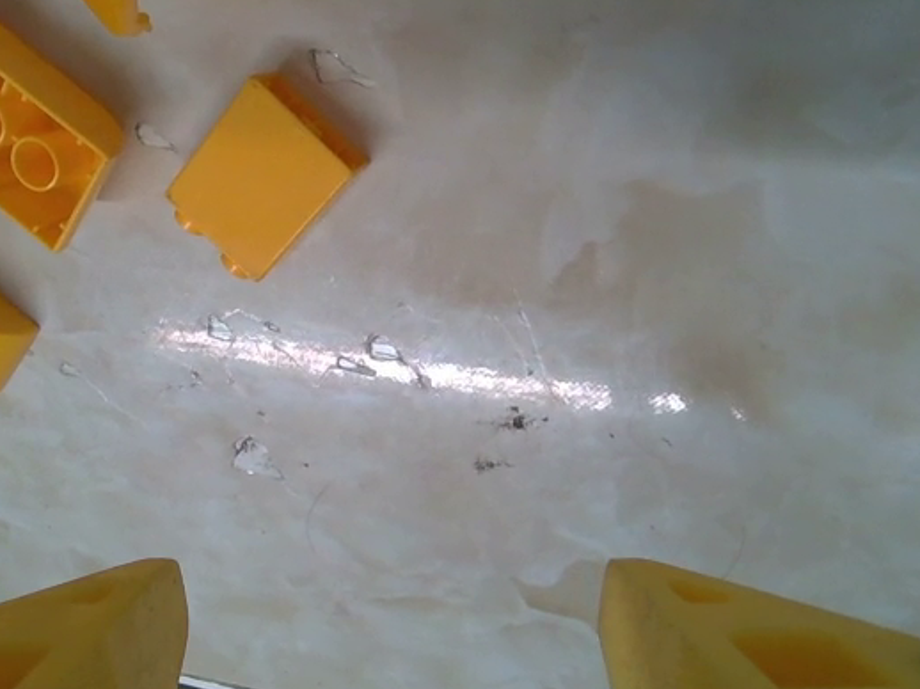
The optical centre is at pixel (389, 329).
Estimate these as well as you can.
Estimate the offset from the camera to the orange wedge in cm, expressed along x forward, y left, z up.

(16.1, 2.9, 3.6)

